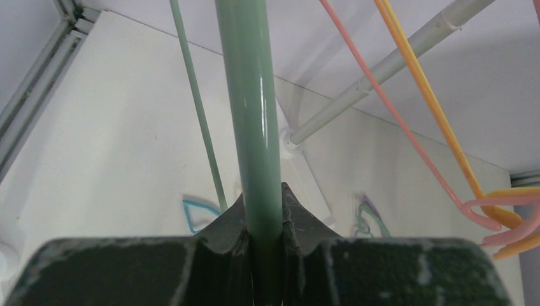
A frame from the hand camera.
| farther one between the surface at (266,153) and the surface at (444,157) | surface at (444,157) |
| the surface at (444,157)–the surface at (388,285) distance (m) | 0.808 |
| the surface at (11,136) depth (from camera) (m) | 0.437 |
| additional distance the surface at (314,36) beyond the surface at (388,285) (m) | 0.451 |
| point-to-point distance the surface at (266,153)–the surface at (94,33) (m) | 0.580 |
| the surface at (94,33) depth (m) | 0.504 |
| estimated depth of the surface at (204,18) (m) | 0.497 |
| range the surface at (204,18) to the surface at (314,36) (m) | 0.204 |
